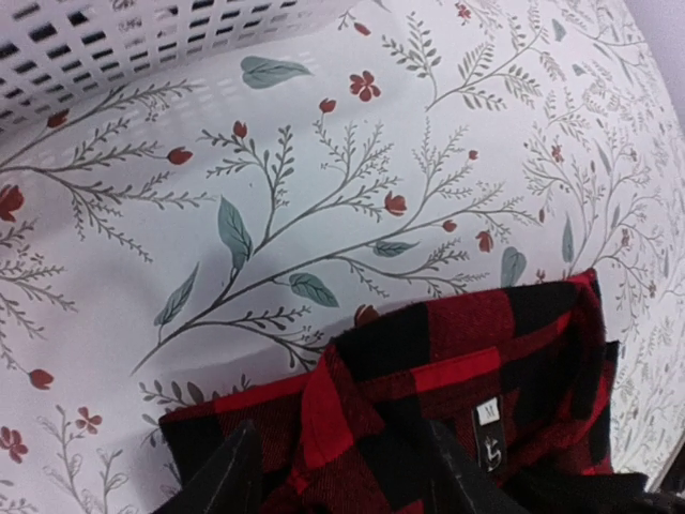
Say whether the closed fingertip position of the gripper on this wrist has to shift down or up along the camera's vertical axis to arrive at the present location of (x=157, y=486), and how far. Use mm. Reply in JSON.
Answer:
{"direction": "down", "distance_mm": 48}

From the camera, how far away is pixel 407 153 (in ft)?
0.557

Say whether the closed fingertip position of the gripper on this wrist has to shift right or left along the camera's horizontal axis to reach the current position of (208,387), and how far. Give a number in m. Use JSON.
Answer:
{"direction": "left", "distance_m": 0.053}

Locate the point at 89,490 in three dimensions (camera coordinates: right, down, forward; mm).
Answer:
(-109, 104, 109)

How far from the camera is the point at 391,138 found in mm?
167

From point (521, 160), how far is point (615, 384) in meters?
0.200

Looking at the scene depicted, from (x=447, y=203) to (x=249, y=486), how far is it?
5.87 inches

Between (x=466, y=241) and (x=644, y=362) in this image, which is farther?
(x=644, y=362)

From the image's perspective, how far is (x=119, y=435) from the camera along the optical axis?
118mm

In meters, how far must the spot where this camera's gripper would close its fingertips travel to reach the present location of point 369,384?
0.032

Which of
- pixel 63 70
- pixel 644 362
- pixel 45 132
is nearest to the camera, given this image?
pixel 63 70

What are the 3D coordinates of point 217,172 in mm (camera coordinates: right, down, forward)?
(-49, -32, 140)

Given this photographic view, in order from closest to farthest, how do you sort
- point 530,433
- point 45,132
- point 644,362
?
1. point 45,132
2. point 530,433
3. point 644,362

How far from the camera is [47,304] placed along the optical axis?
11.3 centimetres

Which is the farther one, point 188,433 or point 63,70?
point 188,433

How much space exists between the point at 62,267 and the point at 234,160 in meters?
0.084

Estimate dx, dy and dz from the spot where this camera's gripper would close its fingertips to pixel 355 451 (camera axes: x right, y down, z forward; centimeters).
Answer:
(0.5, 1.3, 1.4)

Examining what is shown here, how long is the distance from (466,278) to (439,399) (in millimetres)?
70

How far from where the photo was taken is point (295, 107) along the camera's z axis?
153 millimetres

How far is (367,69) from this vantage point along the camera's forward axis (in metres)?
0.167

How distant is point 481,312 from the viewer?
133 millimetres

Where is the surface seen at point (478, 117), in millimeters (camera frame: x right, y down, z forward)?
(79, -77, 188)

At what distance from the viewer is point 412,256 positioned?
16.6 cm

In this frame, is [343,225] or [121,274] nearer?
[121,274]

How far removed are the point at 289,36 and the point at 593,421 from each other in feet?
0.839

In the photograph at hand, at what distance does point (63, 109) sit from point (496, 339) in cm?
20.1

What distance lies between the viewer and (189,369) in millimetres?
131
